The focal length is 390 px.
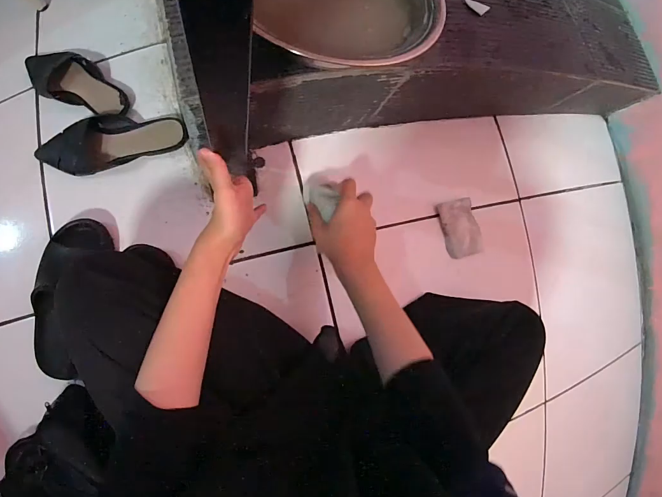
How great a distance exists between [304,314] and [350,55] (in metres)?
0.357

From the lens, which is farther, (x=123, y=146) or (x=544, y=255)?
(x=544, y=255)

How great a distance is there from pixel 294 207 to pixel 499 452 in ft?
1.966

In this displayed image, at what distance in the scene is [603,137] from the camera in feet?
2.513

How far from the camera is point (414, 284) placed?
0.617 m

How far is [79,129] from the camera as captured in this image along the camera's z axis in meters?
0.487

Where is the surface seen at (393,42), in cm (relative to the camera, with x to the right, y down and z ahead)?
(7.4, -22.4, 38.2)

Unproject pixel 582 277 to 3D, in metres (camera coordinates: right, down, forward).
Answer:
(0.536, 0.043, 0.704)

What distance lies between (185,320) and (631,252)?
3.230ft

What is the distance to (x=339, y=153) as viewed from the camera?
0.609 metres

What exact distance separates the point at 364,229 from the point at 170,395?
29.9 centimetres

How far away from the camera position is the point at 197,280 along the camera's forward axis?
0.363 m

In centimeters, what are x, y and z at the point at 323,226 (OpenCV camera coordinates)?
(-0.9, -2.7, 50.2)

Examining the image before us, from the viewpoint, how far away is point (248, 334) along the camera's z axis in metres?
0.472

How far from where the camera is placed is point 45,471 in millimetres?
385

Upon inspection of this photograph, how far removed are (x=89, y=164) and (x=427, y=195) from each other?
53.1 cm

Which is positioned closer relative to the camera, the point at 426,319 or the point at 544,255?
the point at 426,319

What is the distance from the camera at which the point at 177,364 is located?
12.95 inches

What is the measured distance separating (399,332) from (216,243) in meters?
0.213

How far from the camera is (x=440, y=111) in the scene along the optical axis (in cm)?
62.7
